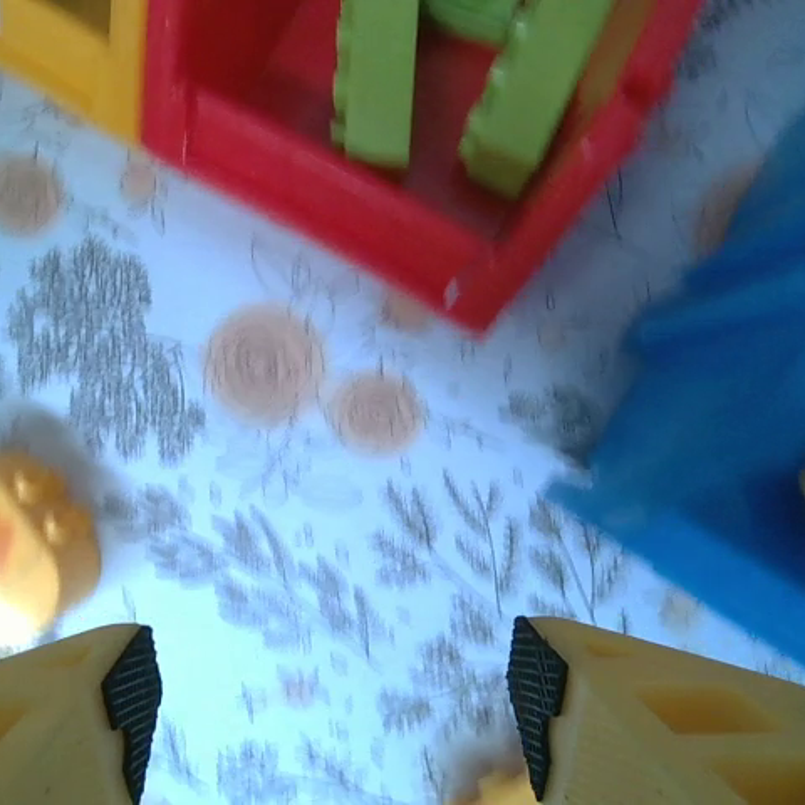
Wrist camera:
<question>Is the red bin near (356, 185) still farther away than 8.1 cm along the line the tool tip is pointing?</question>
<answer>yes</answer>
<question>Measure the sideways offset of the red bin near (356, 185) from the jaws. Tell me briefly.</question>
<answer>0.8 cm to the right or so.</answer>
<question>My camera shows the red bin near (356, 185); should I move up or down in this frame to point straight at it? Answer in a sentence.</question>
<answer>Move the hand up.</answer>
